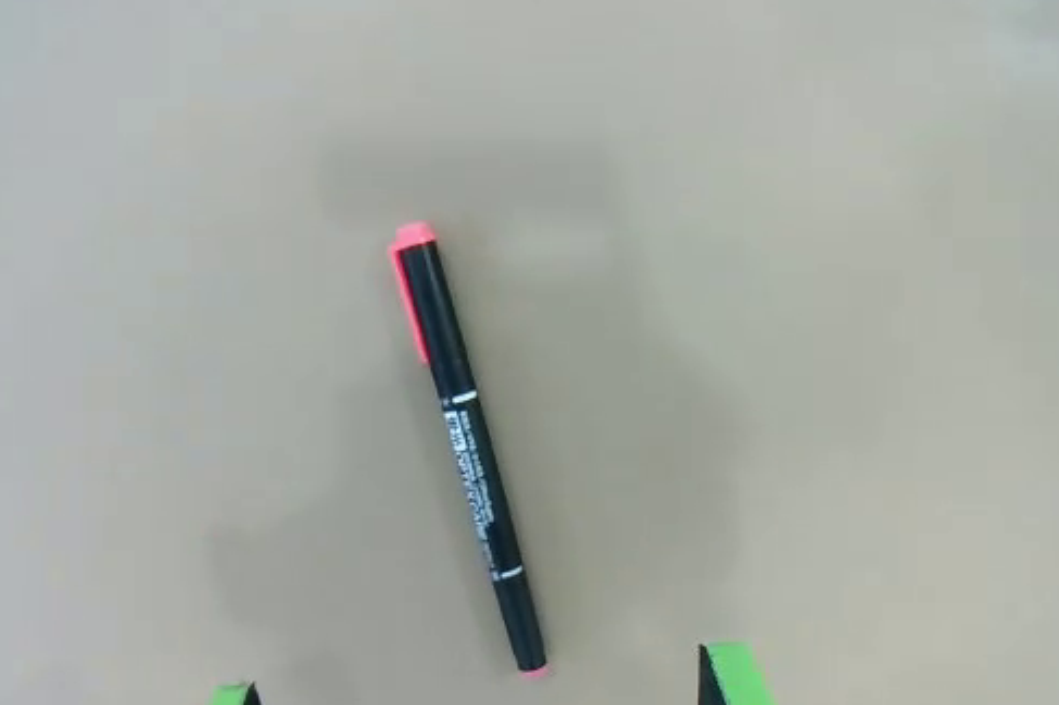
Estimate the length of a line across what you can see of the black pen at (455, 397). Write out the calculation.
True size: about 13.5 cm
Edges: (407, 227), (535, 675)
Size in pixels = sqrt((535 - 407)^2 + (675 - 227)^2) = 466 px
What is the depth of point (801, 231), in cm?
20.5
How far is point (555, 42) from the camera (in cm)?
19.8
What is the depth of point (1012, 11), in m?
0.181
